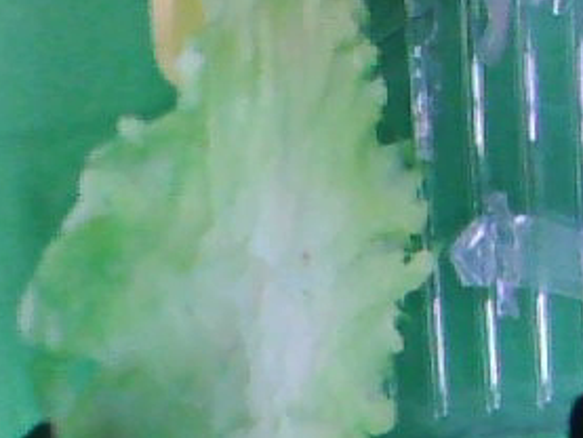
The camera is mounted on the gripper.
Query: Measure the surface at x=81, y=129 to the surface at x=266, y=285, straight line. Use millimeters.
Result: 81 mm
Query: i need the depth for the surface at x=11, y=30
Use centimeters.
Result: 19.5 cm
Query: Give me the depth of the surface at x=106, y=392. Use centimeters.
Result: 10.9 cm
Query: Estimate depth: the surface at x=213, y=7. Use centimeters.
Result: 12.6 cm
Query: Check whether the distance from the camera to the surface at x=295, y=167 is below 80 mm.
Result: no
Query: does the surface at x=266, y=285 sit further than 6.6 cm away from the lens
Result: yes
